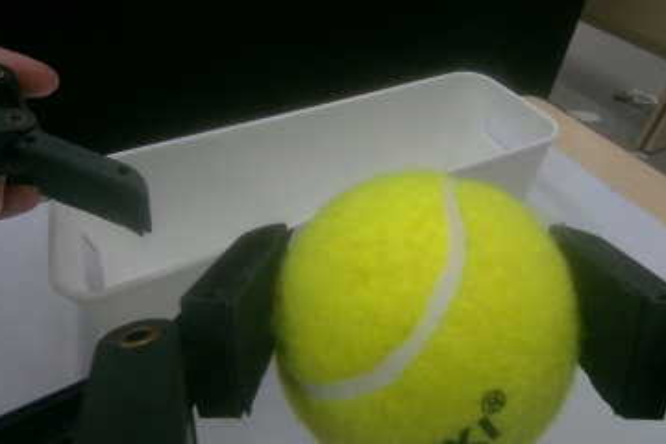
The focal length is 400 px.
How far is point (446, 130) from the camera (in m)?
0.33
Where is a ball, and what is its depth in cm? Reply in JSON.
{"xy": [424, 306], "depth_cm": 6.7}
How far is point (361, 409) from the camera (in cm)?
7.0
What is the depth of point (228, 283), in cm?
6.8
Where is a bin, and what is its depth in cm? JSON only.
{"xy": [295, 167], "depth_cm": 27.3}
